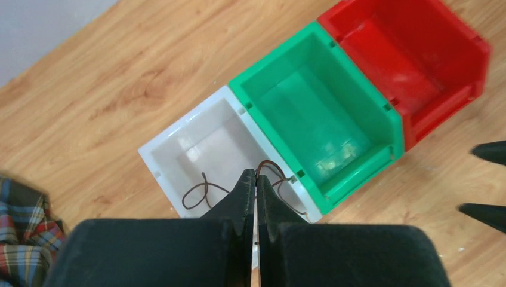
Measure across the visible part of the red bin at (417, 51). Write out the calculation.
Actual size ≈ 11.8 cm
Opposite edges: (369, 79), (458, 18)
Size in pixels = √((458 − 369)² + (79 − 18)²) = 108 px
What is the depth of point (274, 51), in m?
0.28
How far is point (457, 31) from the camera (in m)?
0.27
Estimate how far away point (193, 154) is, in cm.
34.9
